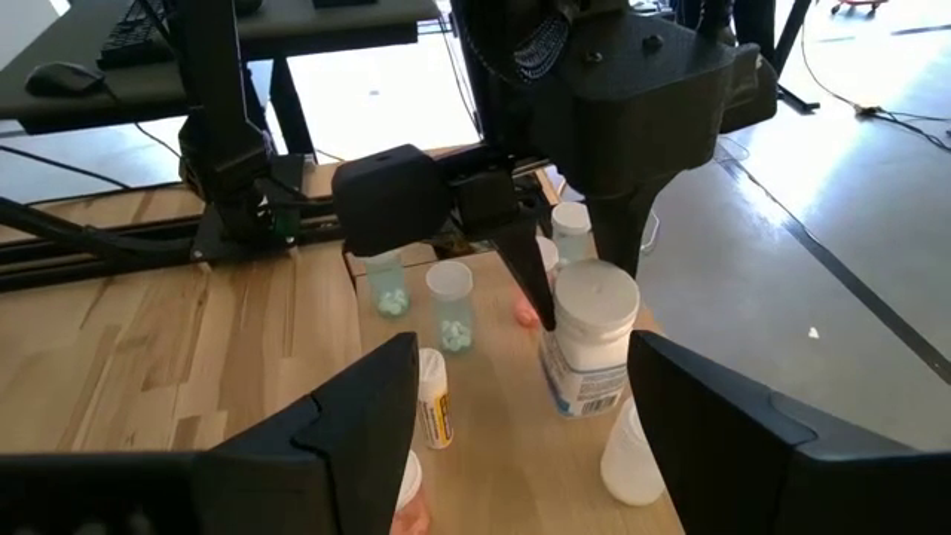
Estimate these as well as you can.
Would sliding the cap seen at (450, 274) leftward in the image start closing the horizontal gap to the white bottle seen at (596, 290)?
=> no
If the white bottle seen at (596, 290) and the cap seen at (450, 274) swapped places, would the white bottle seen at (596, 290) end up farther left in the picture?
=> yes
